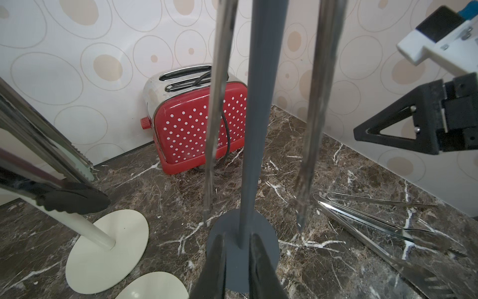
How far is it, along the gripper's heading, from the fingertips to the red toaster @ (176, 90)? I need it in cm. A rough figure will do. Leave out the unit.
31
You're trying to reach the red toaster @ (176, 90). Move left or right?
left
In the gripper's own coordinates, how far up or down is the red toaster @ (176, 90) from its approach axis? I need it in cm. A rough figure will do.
3 up
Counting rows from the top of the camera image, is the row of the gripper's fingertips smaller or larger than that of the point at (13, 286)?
smaller
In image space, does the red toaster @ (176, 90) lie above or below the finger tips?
above
